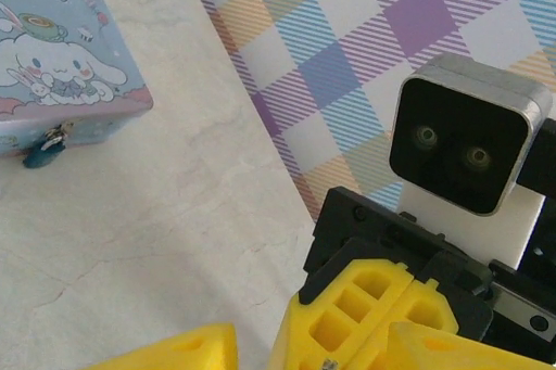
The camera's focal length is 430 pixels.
(1) How much should the claw move across and up or down to aim at the pale blue cartoon-printed tin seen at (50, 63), in cm? Number only. Count right and up as positive.
Solution: (-20.0, 1.3)
(2) Camera distance of the pale blue cartoon-printed tin, in cm? Number only.
Solution: 32.8
